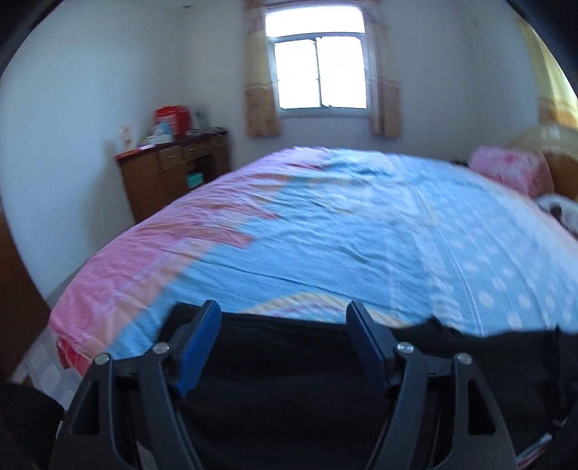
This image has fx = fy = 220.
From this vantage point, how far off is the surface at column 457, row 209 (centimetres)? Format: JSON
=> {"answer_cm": 45.5}
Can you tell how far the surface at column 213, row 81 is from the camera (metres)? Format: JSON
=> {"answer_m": 1.983}
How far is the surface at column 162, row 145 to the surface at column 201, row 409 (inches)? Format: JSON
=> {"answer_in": 72.5}
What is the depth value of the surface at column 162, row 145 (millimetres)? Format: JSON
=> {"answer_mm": 1441}
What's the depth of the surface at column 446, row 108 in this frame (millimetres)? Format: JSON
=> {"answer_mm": 1467}
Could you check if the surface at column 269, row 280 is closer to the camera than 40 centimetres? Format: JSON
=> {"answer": true}
